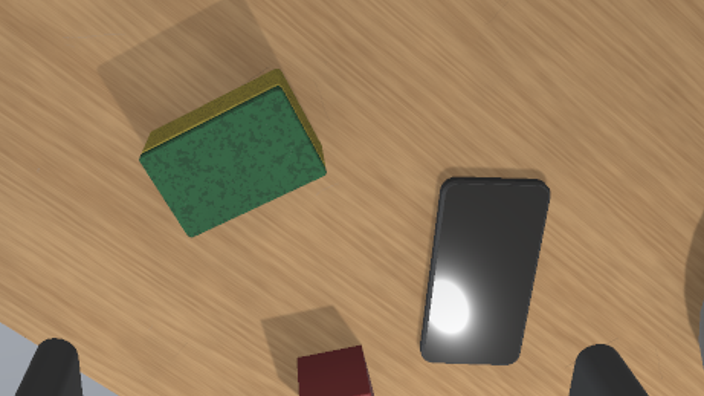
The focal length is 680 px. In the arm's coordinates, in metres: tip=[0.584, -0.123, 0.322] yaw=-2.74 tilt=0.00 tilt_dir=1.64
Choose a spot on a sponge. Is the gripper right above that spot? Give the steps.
Sponge: at (234, 153)
Spot straight below the gripper: (284, 16)
Error right in the picture ≈ -0.029 m
Error up in the picture ≈ -0.070 m
Picture right, in the arm's axes = (cos(yaw), sin(yaw)) = (cos(-2.74), sin(-2.74)) = (-0.920, -0.391)
Picture up, in the arm's axes = (-sin(yaw), cos(yaw)) = (0.391, -0.920)
Move = error right · picture right + error up · picture up = -0.029 · (-0.920, -0.391) + (-0.070) · (0.391, -0.920) = (-0.001, 0.076) m
New position = tip + move = (0.584, -0.123) + (-0.001, 0.076) = (0.583, -0.047) m
Length of the move = √((-0.001)² + 0.076²) = 0.076 m
Lined up (within 0.02 m)? 0.076 ≥ 0.02, so no
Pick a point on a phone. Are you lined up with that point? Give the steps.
Phone: at (483, 269)
Spot straight below the gripper: (284, 16)
Error right in the picture ≈ 0.132 m
Error up in the picture ≈ -0.167 m
Picture right, in the arm's axes = (cos(yaw), sin(yaw)) = (cos(-2.74), sin(-2.74)) = (-0.920, -0.391)
Picture up, in the arm's axes = (-sin(yaw), cos(yaw)) = (0.391, -0.920)
Move = error right · picture right + error up · picture up = 0.132 · (-0.920, -0.391) + (-0.167) · (0.391, -0.920) = (-0.187, 0.102) m
New position = tip + move = (0.584, -0.123) + (-0.187, 0.102) = (0.397, -0.021) m
Length of the move = √((-0.187)² + 0.102²) = 0.213 m
Lined up (within 0.02 m)? 0.213 ≥ 0.02, so no
